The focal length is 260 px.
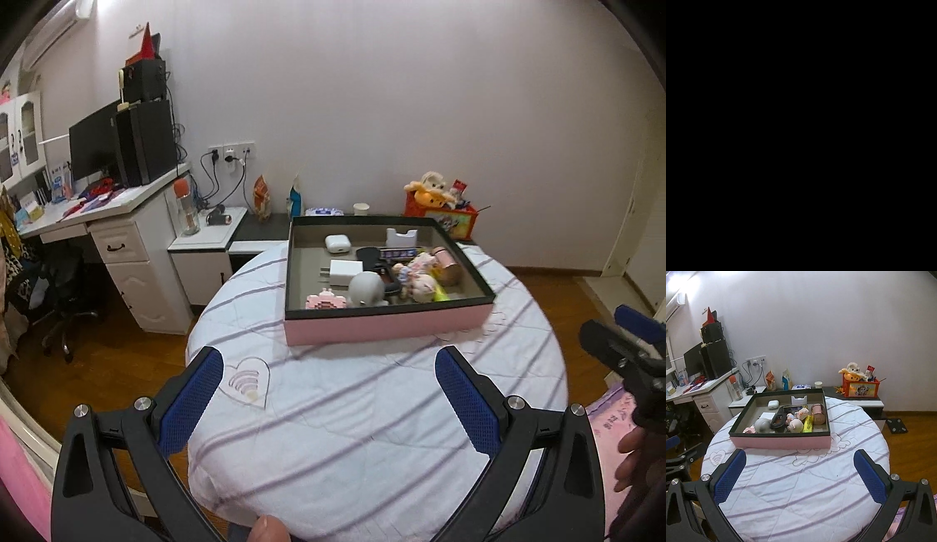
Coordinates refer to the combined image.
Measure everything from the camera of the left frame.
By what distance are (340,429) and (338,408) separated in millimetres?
25

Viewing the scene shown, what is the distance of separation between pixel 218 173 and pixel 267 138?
31.3 centimetres

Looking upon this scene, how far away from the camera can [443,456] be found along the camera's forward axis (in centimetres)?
18.9

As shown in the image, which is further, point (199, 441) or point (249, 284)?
point (249, 284)

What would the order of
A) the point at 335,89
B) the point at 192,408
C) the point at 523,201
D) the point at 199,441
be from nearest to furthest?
the point at 192,408
the point at 199,441
the point at 335,89
the point at 523,201

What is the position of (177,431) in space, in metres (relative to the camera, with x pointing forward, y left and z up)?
(0.064, 0.051, -0.054)

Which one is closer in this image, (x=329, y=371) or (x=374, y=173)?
(x=329, y=371)

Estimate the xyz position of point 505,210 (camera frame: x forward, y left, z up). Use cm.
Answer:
(131.1, -114.3, 40.9)

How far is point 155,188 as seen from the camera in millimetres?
862

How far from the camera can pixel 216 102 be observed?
0.959 m

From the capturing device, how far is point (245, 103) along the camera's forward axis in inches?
38.51

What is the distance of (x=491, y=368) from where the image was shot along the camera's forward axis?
0.268 metres

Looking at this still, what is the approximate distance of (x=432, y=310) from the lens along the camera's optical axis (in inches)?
11.68

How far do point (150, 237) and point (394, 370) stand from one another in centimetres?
102.4

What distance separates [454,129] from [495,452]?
1.417m

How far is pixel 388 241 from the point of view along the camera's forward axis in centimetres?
43.1

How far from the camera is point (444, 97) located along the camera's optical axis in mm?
949
